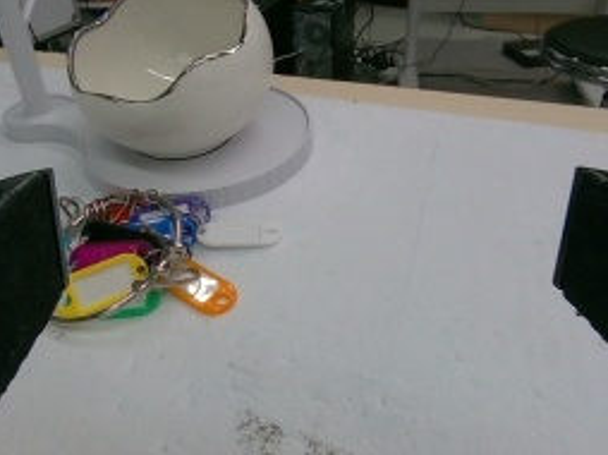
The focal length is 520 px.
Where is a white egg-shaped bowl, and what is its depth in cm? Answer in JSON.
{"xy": [171, 58], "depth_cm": 39.0}
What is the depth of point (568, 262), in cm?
9.0
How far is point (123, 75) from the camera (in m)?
0.376
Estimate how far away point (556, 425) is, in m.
0.192
